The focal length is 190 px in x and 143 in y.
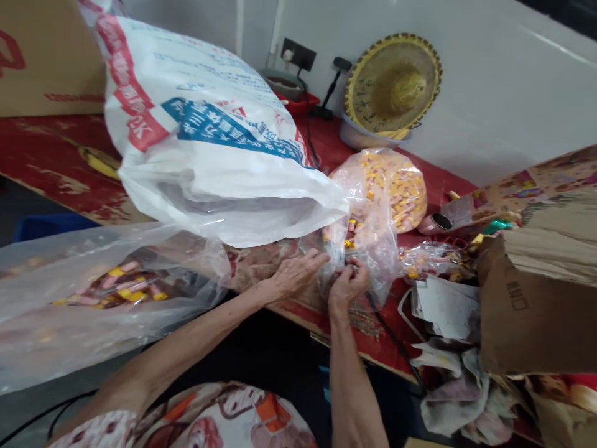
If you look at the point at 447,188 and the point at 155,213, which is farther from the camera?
the point at 447,188

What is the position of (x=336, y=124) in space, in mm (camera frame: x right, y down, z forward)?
(194, -679, 998)

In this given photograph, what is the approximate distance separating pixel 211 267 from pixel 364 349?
1.274 feet

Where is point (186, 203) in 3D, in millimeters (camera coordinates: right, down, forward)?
(-247, -60, 431)

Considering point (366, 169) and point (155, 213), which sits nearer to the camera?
point (155, 213)

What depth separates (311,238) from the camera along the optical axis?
0.512 metres

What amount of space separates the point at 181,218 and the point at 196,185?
83 mm

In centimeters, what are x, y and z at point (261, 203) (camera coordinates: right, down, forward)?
(-10.2, -7.7, 53.8)

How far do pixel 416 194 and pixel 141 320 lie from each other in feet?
2.678

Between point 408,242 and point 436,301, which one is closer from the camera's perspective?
point 436,301

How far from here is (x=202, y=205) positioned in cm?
45.3

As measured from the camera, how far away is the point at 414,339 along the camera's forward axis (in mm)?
428

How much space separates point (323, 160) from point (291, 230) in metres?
0.447

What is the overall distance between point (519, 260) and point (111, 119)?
0.784 meters

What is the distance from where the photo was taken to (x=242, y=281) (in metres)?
0.410

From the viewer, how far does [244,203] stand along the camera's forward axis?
0.523 meters

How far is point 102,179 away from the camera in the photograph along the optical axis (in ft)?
1.519

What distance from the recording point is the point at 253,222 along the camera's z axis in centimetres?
48.7

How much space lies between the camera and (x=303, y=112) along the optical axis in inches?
32.59

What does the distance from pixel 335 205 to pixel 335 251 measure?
5.97 inches

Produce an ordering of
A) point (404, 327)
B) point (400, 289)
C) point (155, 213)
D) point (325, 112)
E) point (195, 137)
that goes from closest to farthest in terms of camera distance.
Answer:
point (195, 137)
point (155, 213)
point (404, 327)
point (400, 289)
point (325, 112)

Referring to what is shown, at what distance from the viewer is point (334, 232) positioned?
0.523m

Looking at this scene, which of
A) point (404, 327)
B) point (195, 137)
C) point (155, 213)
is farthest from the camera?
point (404, 327)
